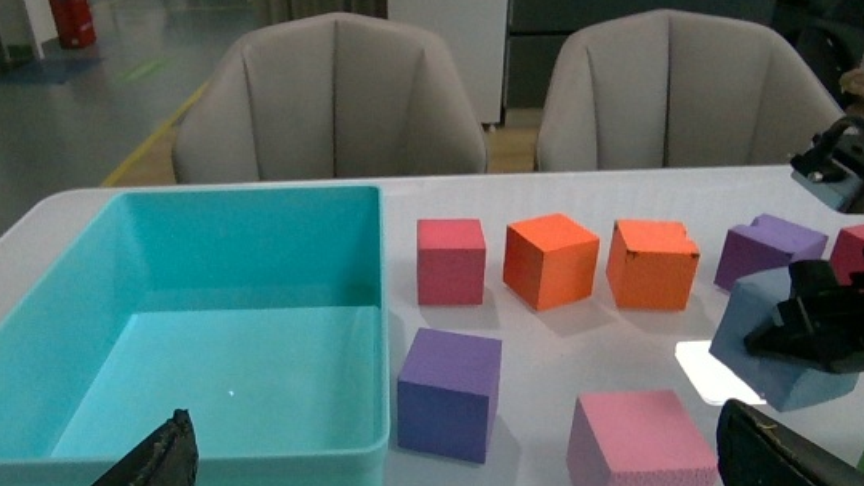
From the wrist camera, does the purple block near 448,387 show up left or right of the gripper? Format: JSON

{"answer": "right"}

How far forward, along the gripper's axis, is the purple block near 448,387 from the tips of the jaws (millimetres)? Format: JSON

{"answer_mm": 226}

